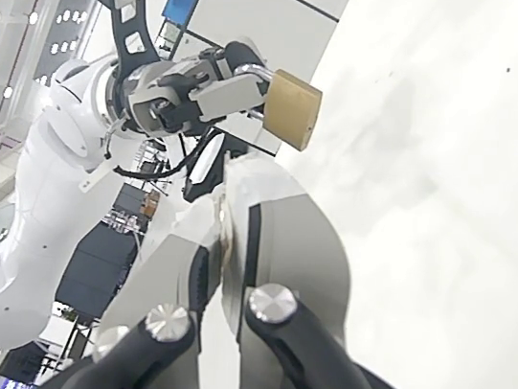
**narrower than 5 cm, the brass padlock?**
Yep

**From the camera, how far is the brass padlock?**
27.0 cm

